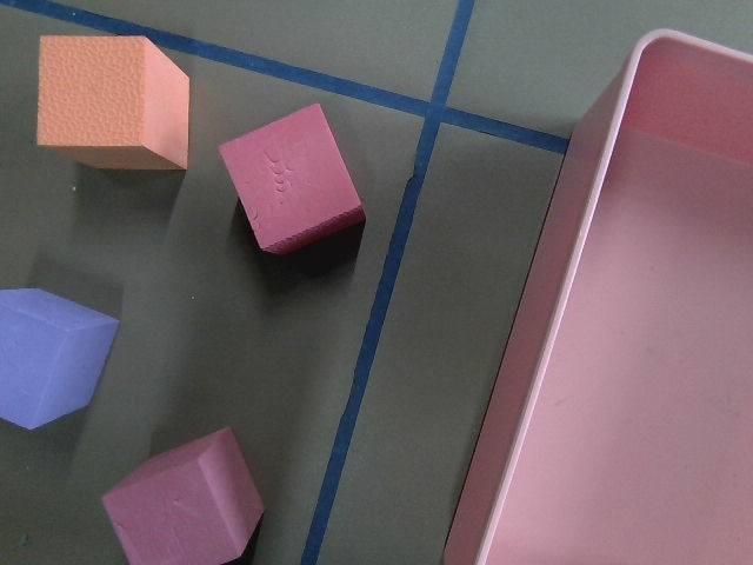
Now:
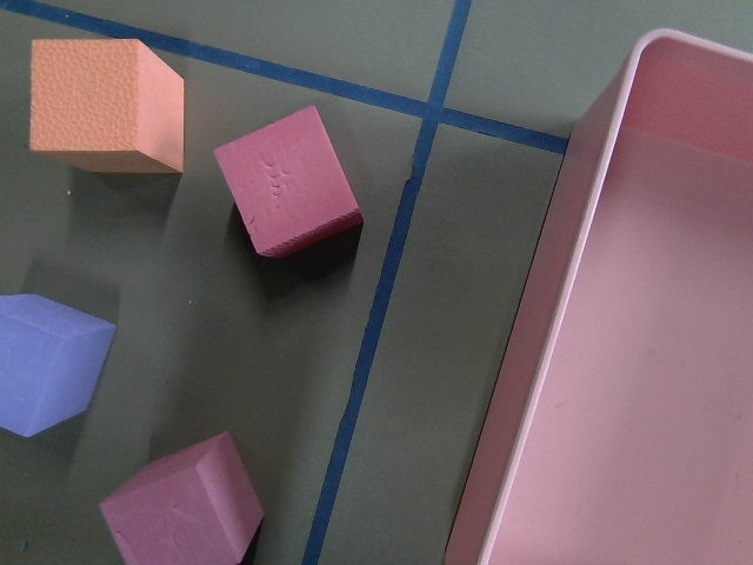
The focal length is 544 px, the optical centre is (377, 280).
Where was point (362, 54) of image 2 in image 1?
[366, 54]
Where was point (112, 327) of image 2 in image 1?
[115, 322]
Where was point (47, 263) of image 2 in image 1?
[52, 258]
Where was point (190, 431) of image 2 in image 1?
[191, 426]
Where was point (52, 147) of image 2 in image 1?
[59, 142]
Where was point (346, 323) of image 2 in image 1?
[348, 319]
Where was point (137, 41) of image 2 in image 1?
[144, 39]
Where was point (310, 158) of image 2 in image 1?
[313, 155]
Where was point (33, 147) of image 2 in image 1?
[40, 142]
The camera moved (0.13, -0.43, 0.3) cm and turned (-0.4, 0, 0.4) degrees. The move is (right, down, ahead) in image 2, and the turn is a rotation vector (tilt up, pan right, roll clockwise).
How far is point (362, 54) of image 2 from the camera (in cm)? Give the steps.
Same point in image 1: (366, 54)
Lens distortion: small
With the camera's turn undone = (366, 54) rotated by (0.4, 0, -0.4) degrees = (364, 50)
Shift in y = 50 - 54 = -4 px, too small to triangulate
Depth ≈ 34.6 cm
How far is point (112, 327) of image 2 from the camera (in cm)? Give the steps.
Same point in image 1: (115, 322)
Lens distortion: small
With the camera's turn undone = (115, 322) rotated by (0.4, 0, -0.4) degrees = (115, 320)
Shift in y = 320 - 327 = -7 px, too small to triangulate
Depth ≈ 34.8 cm
